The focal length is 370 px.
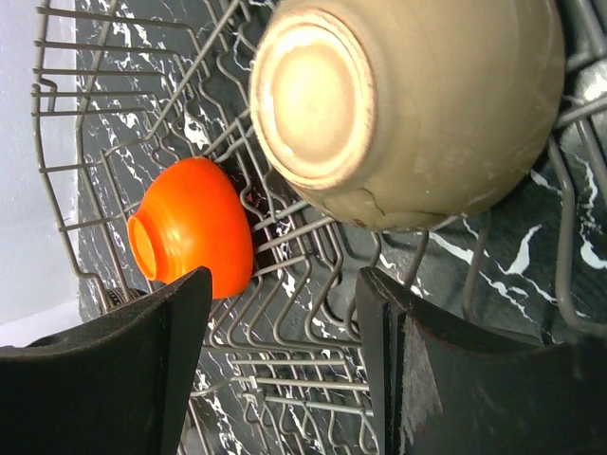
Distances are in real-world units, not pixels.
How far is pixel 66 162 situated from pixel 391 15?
0.674m

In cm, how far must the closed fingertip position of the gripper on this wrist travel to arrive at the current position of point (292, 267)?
10.7

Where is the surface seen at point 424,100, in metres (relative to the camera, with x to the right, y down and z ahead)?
(0.031, -0.034, 0.096)

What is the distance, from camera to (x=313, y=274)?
0.242 m

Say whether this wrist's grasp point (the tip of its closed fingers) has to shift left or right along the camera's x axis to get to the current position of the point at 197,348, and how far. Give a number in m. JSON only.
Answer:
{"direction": "left", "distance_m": 0.030}

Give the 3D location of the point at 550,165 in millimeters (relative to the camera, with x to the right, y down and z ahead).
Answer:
(87, -23, 131)

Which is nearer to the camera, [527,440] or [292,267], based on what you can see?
[527,440]

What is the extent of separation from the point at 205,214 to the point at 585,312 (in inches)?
7.94

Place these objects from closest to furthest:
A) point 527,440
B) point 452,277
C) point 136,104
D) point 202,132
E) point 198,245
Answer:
point 527,440 < point 452,277 < point 198,245 < point 202,132 < point 136,104

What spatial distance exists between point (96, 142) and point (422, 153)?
0.530 m

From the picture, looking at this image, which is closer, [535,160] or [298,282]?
[535,160]

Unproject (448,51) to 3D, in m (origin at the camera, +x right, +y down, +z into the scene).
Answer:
(0.036, -0.045, 0.092)

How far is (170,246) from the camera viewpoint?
0.242 meters

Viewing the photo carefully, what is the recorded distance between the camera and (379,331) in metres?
0.113

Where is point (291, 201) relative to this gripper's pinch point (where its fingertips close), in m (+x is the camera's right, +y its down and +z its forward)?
(0.000, -0.035, 0.088)

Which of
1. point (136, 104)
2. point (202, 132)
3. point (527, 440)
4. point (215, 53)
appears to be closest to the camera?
point (527, 440)

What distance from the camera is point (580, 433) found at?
3.9 centimetres

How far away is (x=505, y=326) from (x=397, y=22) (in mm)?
129

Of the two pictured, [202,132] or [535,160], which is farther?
[202,132]

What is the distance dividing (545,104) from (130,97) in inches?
15.34

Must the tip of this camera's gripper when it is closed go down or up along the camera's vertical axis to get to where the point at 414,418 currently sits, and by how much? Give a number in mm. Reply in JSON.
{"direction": "down", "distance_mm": 25}

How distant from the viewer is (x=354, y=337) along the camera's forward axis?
224mm

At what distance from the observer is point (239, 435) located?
398 millimetres

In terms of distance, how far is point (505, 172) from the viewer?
11.6 cm

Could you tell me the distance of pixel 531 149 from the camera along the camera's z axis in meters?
0.117

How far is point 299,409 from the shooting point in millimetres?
295
